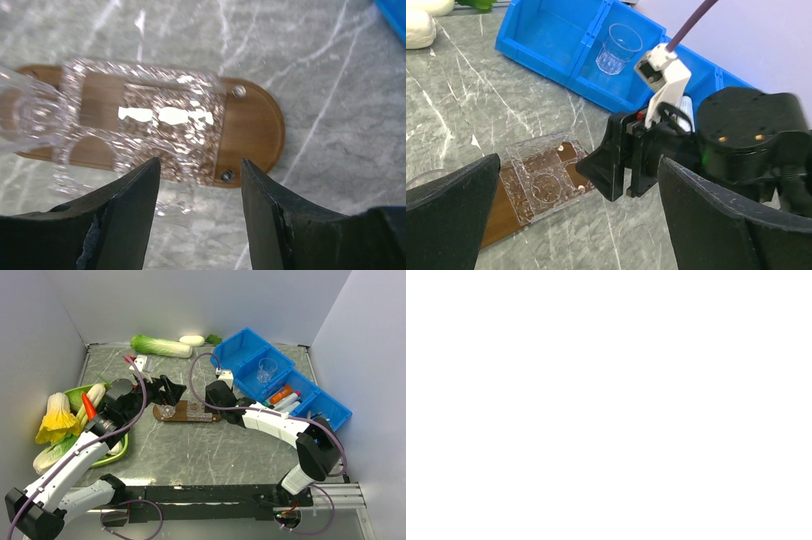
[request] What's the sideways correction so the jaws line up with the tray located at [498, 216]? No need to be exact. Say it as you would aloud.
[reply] left one hundred twenty millimetres
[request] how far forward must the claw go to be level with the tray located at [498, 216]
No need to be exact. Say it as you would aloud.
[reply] sixty-six millimetres
